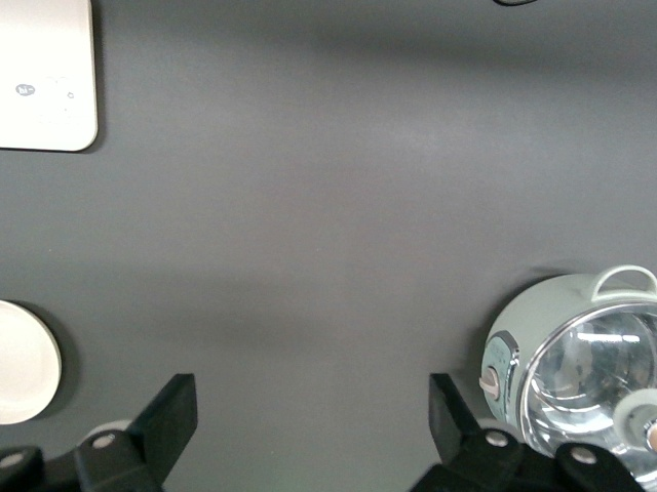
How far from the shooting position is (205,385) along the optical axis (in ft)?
1.99

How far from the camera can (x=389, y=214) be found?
0.55 m

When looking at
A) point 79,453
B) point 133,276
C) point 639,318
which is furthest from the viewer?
point 133,276

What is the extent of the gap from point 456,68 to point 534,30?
0.345ft

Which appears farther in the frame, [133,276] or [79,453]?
[133,276]

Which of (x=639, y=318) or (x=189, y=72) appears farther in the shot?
(x=189, y=72)

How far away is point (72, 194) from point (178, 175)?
160mm

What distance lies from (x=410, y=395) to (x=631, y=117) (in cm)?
48.2

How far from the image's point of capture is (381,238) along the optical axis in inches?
21.77

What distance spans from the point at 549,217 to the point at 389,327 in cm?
26.7

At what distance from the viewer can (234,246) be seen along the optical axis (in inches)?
22.26

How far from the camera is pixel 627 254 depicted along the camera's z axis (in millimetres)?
541

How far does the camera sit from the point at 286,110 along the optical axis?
1.736 ft

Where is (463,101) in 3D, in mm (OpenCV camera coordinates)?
(173, -190, 516)

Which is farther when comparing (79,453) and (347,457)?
(347,457)

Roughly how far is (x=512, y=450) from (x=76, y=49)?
2.161 feet

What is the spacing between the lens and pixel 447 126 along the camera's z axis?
522 millimetres

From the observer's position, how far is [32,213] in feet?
1.88

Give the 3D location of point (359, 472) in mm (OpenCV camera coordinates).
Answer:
(45, 353, 619)

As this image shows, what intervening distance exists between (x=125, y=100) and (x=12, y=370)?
45.4 centimetres

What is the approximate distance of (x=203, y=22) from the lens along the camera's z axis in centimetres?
51.5

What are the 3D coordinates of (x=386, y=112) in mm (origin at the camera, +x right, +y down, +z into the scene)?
(73, -179, 523)

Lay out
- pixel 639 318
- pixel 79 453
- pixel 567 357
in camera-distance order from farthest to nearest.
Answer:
pixel 567 357 → pixel 639 318 → pixel 79 453
